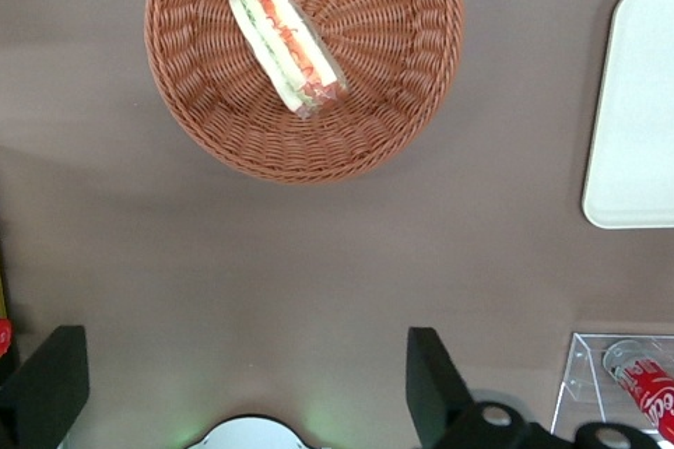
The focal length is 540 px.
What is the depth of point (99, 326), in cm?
67.1
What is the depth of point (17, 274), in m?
0.649
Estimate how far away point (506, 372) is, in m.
0.687
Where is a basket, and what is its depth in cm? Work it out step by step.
Pixel: (407, 83)
Endpoints: (144, 20), (462, 20)
Span in the image = 462 − 144 = 318 px
Physical span ≈ 29.0 cm
Depth = focal length × physical span / span in the image = 540 × 29.0 / 318 = 49.2 cm
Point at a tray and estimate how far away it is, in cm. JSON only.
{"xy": [664, 112], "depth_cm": 57.4}
